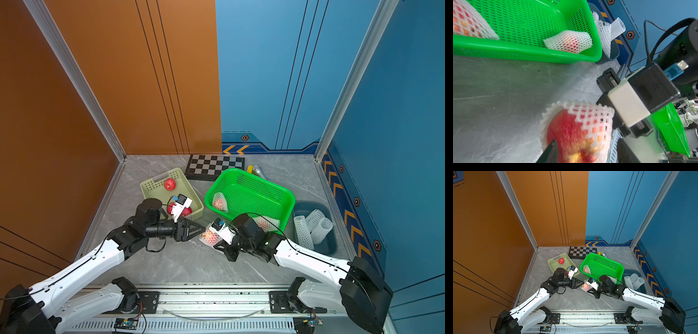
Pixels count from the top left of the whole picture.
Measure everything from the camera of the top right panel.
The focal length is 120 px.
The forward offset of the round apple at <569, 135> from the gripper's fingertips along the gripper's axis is 0.007 metres.
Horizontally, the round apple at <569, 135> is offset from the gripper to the left.
